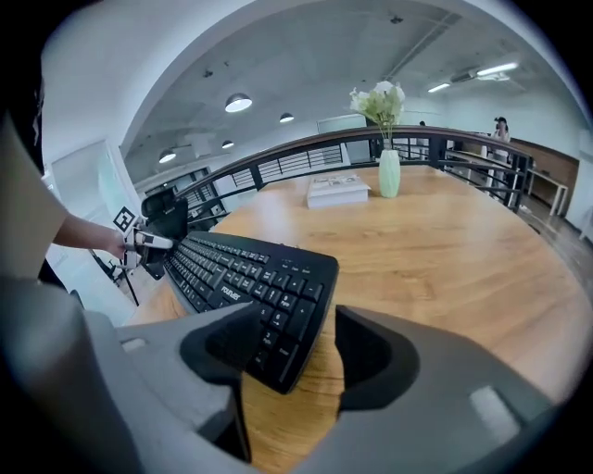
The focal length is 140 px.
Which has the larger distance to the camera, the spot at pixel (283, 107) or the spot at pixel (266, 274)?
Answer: The spot at pixel (283, 107).
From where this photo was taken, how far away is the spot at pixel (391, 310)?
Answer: About 0.13 metres.
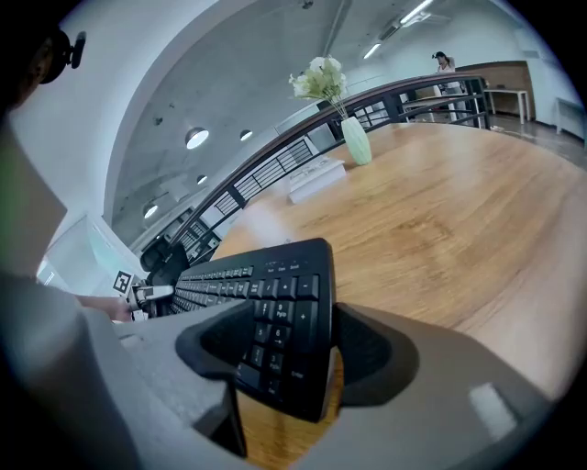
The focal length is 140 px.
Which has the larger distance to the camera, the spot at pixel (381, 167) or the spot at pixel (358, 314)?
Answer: The spot at pixel (381, 167).
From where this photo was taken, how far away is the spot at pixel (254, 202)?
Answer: About 0.73 metres.
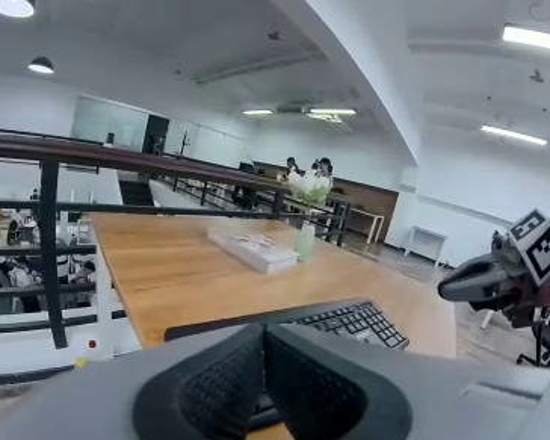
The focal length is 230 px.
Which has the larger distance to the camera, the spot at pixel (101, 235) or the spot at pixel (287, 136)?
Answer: The spot at pixel (287, 136).
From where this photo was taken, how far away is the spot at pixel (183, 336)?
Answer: About 0.26 metres.
